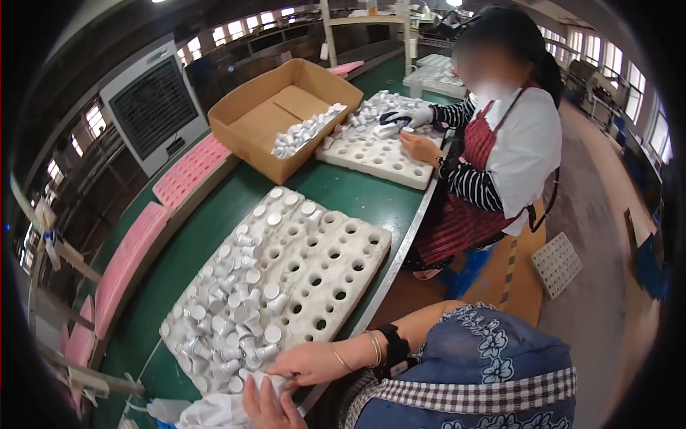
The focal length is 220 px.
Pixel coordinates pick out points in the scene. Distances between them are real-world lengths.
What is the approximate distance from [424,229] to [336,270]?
0.376 metres

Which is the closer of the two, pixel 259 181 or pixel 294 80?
pixel 259 181

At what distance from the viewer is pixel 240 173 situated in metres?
0.746

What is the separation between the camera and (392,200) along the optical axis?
572 millimetres

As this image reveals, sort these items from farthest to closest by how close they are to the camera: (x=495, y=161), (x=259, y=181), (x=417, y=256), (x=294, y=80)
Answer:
(x=294, y=80) → (x=259, y=181) → (x=417, y=256) → (x=495, y=161)

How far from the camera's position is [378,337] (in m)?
0.295

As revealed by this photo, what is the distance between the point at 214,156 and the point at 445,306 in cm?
94.0

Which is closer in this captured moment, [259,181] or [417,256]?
[417,256]

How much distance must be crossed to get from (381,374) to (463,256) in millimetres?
686

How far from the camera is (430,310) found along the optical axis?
319 mm

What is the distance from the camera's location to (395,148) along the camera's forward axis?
0.656m

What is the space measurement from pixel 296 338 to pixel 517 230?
720 millimetres

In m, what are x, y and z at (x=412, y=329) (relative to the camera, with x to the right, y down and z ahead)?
(0.111, 0.184, 0.302)

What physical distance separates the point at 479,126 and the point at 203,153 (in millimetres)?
1071

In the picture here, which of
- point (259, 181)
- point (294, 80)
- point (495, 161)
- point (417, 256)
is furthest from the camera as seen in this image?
point (294, 80)

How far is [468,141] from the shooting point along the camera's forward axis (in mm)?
564

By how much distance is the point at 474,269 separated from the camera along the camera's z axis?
2.653 ft

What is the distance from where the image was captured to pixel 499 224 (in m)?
0.560

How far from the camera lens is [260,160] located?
0.611 meters

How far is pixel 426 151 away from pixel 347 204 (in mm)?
271

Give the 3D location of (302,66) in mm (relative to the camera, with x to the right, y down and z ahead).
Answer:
(-171, -621, 765)

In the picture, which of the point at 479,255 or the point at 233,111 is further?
the point at 479,255

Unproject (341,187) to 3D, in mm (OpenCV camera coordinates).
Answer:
(-6, -74, 625)
